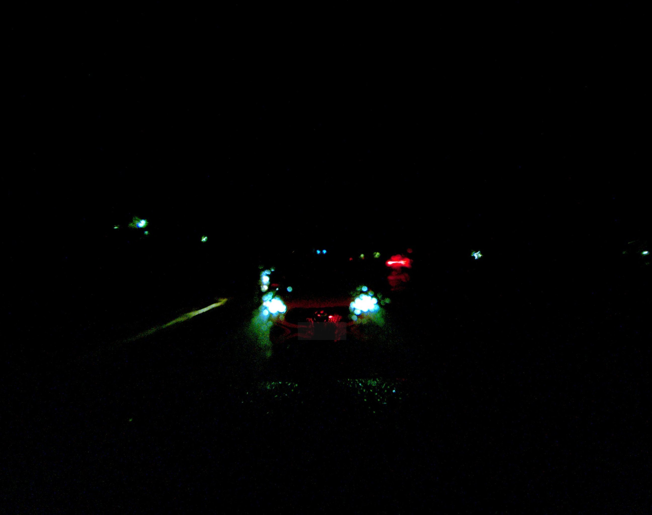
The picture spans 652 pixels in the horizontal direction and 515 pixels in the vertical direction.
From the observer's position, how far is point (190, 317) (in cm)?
653

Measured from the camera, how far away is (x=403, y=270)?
1897cm

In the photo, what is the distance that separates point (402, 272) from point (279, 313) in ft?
66.5

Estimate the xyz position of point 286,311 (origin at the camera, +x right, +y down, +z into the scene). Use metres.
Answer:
(-0.62, 0.78, 3.43)

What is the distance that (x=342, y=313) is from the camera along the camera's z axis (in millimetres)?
3318

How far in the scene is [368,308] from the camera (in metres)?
3.64

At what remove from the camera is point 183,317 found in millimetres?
6410

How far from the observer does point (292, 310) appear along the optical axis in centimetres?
343

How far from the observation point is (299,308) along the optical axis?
136 inches

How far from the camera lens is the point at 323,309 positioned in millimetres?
3403

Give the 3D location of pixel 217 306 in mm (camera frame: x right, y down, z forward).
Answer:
(-3878, 1657, 8110)

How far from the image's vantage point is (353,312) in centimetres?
332

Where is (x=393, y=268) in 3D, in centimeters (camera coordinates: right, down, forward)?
(558, 72, 1930)

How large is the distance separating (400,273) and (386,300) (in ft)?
36.0
